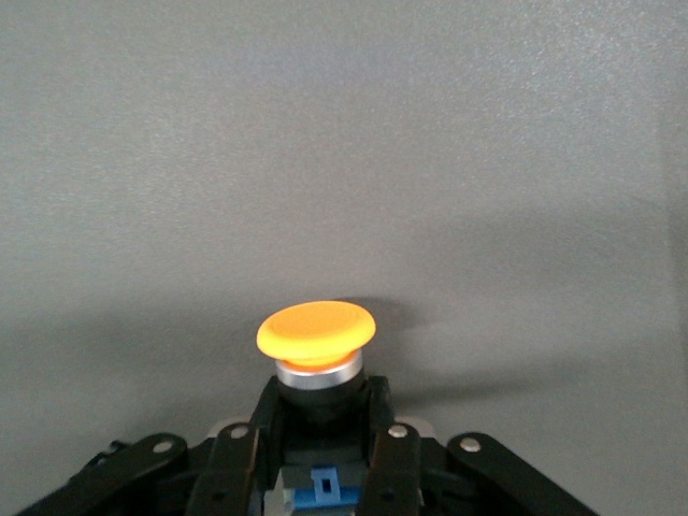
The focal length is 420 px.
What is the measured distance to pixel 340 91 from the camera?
0.16m

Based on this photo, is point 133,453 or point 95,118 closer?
point 133,453

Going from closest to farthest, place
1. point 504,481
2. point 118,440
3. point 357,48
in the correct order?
1. point 504,481
2. point 357,48
3. point 118,440

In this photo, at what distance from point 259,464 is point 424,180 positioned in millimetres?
111

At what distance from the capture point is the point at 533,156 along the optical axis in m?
0.15

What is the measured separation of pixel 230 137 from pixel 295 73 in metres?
0.03

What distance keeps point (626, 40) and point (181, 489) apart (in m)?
0.20

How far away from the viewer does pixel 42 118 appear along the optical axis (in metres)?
0.16

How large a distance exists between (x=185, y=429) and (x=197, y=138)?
0.12 metres

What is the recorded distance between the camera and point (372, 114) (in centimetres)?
15.6

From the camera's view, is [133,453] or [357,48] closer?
[133,453]

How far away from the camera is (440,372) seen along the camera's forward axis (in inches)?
6.71

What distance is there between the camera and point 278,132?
0.523 feet

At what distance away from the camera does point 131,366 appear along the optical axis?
0.18m

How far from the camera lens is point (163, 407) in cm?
18.0

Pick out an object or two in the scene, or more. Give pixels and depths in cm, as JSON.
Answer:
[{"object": "yellow button", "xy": [315, 330], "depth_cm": 13.9}]

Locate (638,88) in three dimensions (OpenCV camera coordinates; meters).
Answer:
(0.106, -0.062, 0.150)

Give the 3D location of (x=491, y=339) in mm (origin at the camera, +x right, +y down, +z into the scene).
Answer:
(58, 32, 167)
